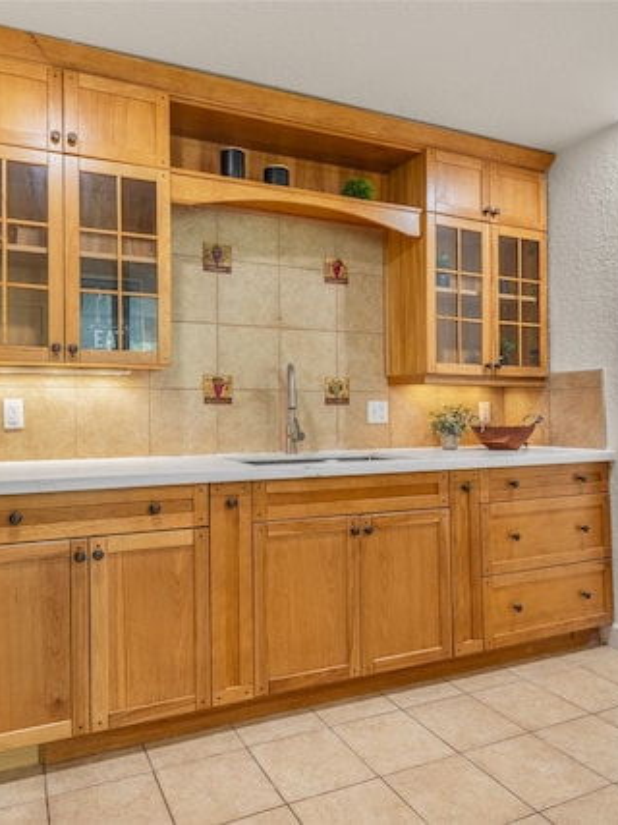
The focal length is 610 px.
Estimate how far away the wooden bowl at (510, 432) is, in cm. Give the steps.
Edges: (471, 428), (542, 421)
Actual size ≈ 34.2 cm
Size in the image = √((542 - 471)² + (428 - 421)²) = 71 px
Distance from the camera = focal length × actual size / size in the image = 610 × 34.2 / 71 = 293.8 cm
